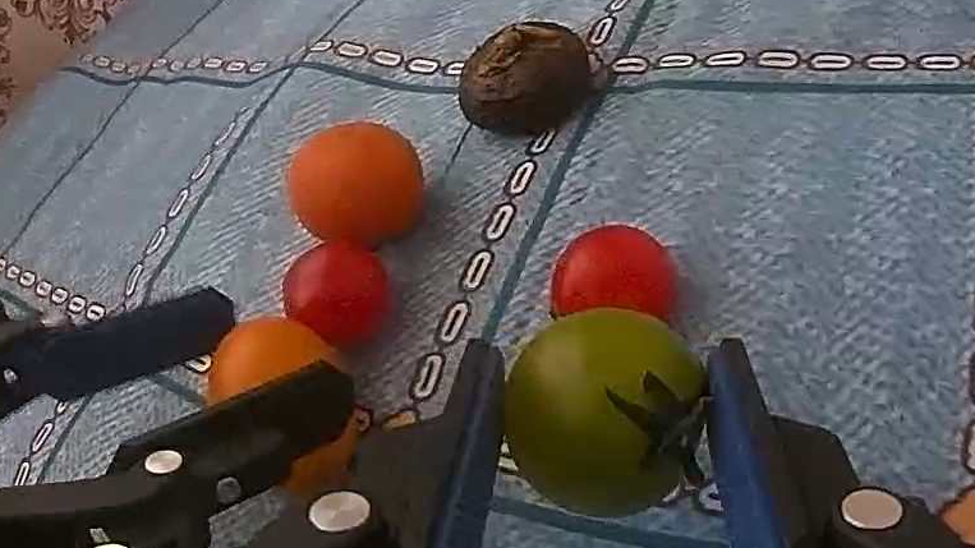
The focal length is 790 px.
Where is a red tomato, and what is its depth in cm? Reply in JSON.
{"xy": [617, 267], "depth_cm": 16.6}
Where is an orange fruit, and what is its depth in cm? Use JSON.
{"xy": [354, 180], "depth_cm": 20.5}
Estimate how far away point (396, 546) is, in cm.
7.5
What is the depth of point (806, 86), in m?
0.21
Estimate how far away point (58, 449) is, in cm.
19.3
